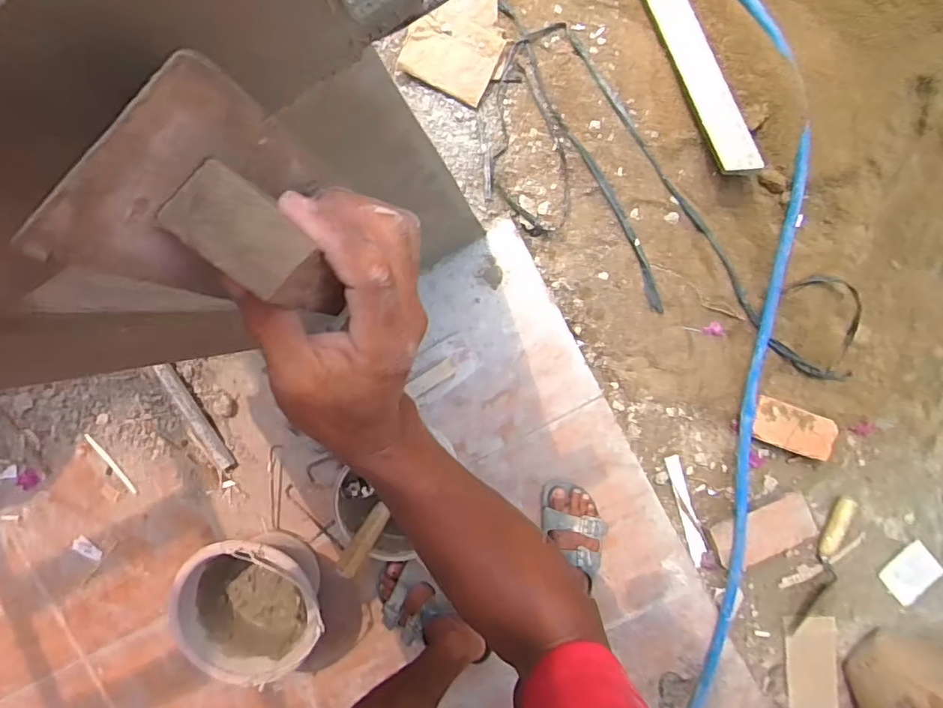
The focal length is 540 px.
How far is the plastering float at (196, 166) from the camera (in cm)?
19.4
